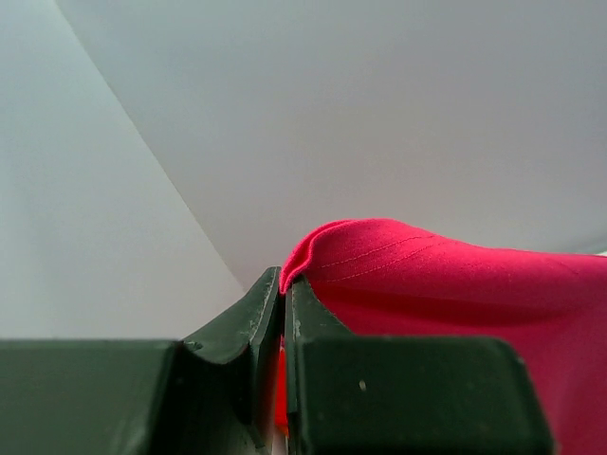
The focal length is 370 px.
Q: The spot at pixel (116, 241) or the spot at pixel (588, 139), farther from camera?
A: the spot at pixel (588, 139)
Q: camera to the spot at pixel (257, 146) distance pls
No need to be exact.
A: 70 centimetres
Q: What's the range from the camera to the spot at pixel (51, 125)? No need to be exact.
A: 48 centimetres
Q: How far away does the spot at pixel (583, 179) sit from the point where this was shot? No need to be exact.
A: 79 centimetres
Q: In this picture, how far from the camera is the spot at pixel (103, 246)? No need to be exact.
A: 49 centimetres
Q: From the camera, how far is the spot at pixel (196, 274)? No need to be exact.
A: 70 centimetres
